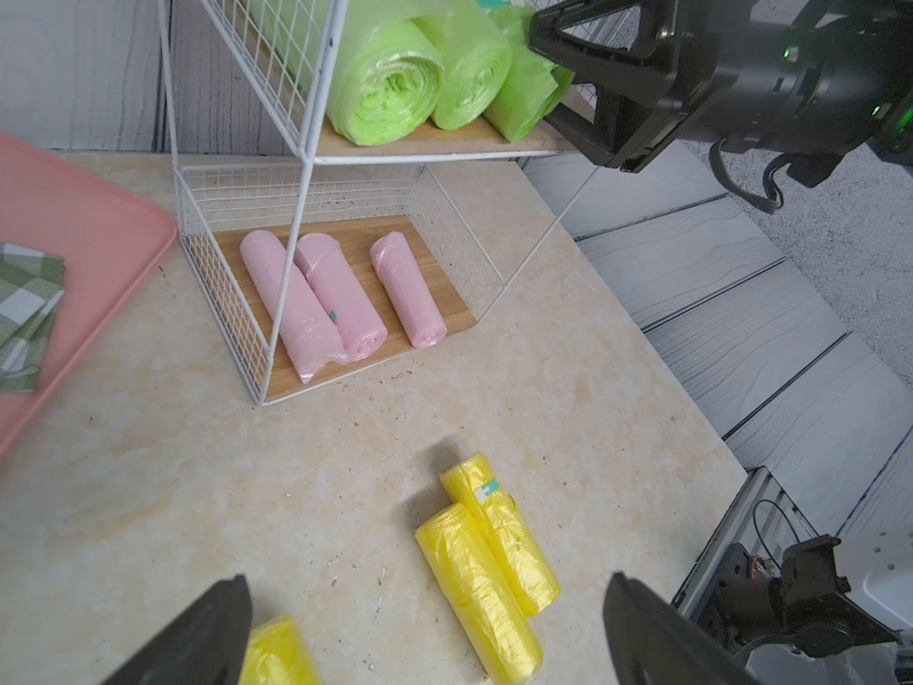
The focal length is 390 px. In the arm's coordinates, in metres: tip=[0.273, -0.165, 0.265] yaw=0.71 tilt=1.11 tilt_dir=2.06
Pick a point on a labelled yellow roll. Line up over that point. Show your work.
Labelled yellow roll: pixel (277, 674)
Going straight down, the gripper lands at: (285, 631)
Offset right in the picture ≈ -0.002 m
Offset up in the picture ≈ -0.021 m
Picture right, in the arm's axes = (cos(yaw), sin(yaw)) = (cos(0.71), sin(0.71)) = (0.758, 0.652)
Picture up, in the arm's axes = (-sin(yaw), cos(yaw)) = (-0.652, 0.758)
Move = offset right * picture right + offset up * picture up = -0.002 * (0.758, 0.652) + (-0.021) * (-0.652, 0.758) = (0.012, -0.017) m
Target = tip + move = (0.273, -0.165) + (0.012, -0.017) = (0.285, -0.182) m
Distance to move = sqrt(0.012^2 + (-0.017)^2) = 0.021 m
Lined up to begin with (within 0.02 m)? 0.021 >= 0.02, so no
